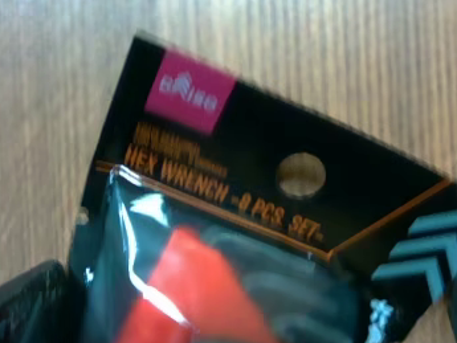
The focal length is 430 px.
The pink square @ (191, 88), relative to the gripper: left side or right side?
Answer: Left
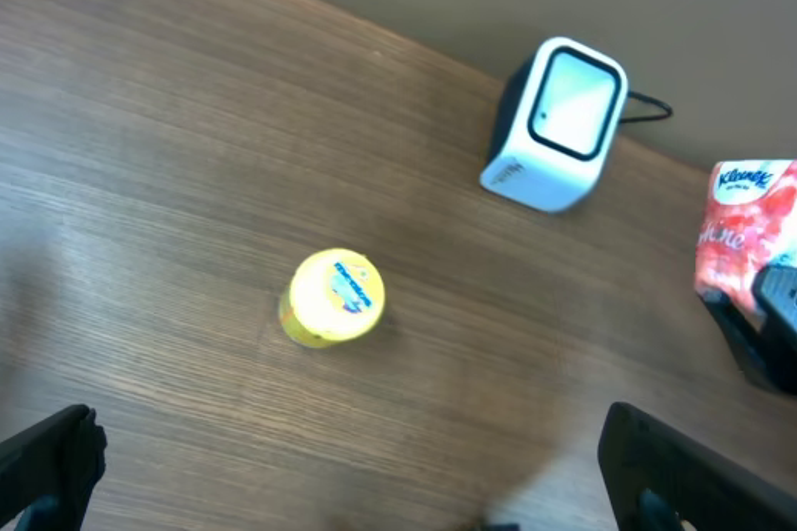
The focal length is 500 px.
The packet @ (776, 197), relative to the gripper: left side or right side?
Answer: Right
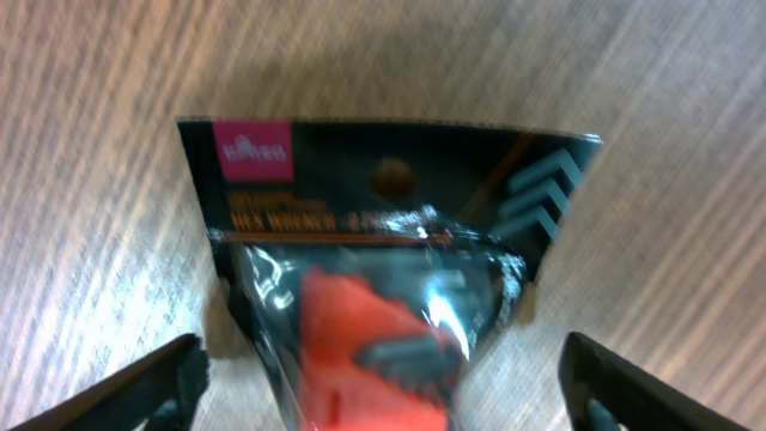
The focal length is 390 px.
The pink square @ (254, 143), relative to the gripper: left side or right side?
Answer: Left
